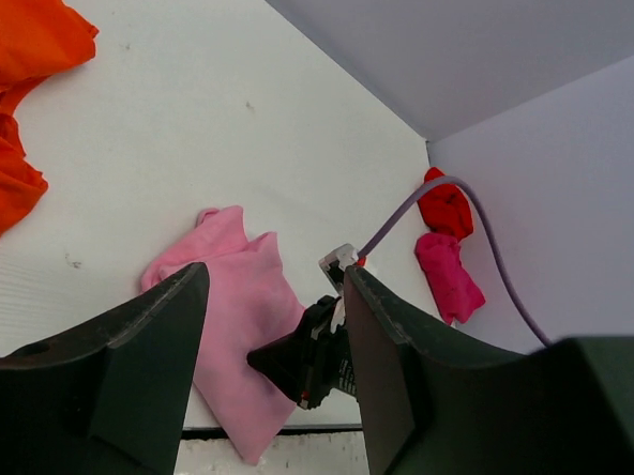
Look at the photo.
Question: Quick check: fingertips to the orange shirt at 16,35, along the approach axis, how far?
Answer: 26.2 centimeters

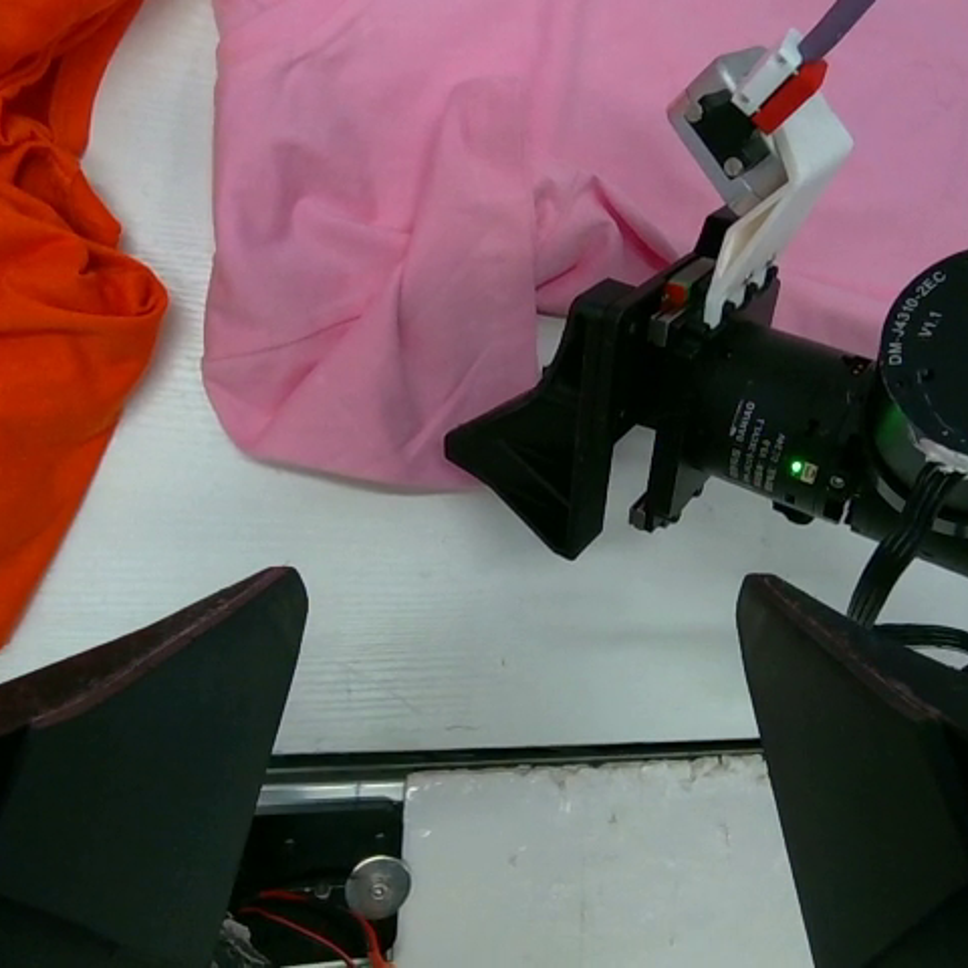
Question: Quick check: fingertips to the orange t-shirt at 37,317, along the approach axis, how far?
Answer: 14.1 centimeters

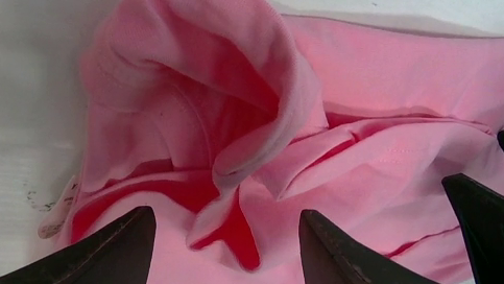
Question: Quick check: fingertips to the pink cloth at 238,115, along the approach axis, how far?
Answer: 4.9 centimeters

